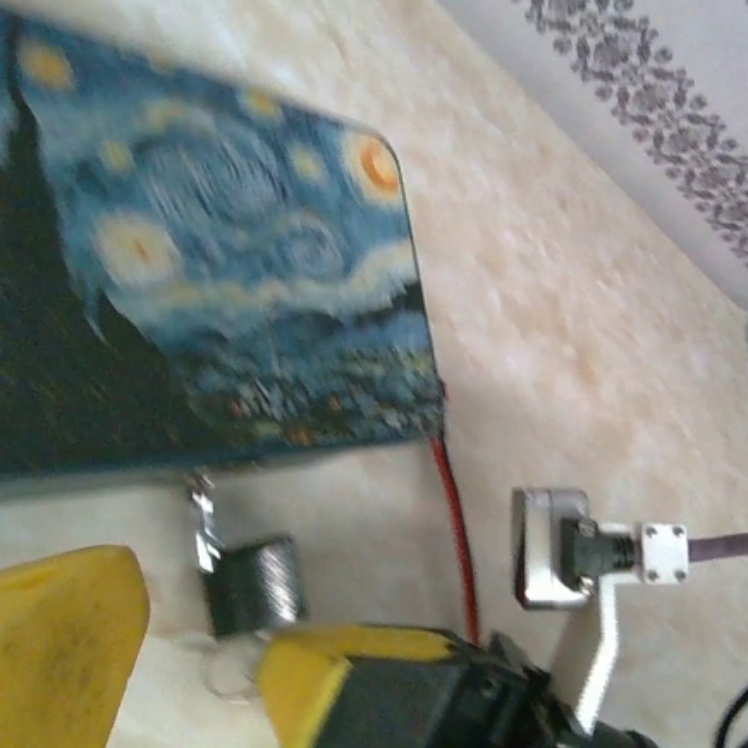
Query: To slide the blue tin at <162, 267> to the horizontal centre of the photo, which way should it move, left or right?
Result: right
Query: Where should a robot be, left or right of the padlock at <253, 582>, to pull it away from the side edge of the picture it's nearest?
Result: right
